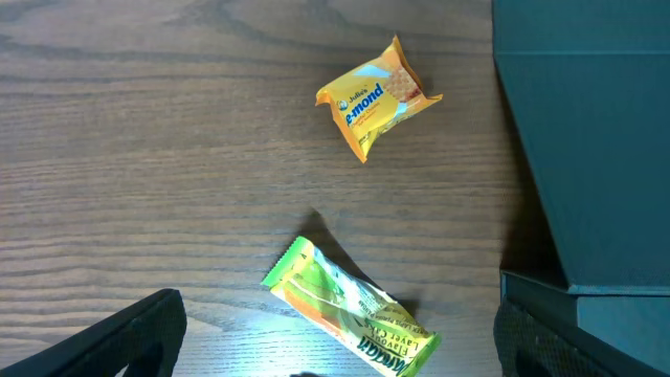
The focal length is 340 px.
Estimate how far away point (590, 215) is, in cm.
18.9
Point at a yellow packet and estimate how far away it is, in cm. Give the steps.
Location: (375, 97)
Edge pixels: (339, 128), (412, 70)
Size in pixels = √((412 - 339)² + (128 - 70)²) = 93 px
Actual size ≈ 6.5 cm
Distance = focal length · actual size / size in pixels = 340 · 6.5 / 93 = 23.8 cm
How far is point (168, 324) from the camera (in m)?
0.088
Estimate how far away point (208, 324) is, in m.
0.255
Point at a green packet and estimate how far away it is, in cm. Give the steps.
Location: (352, 309)
Edge pixels: (333, 335), (371, 285)
Size in pixels = √((371 - 333)² + (335 - 285)²) = 63 px
Actual size ≈ 4.4 cm
Distance = focal length · actual size / size in pixels = 340 · 4.4 / 63 = 23.7 cm
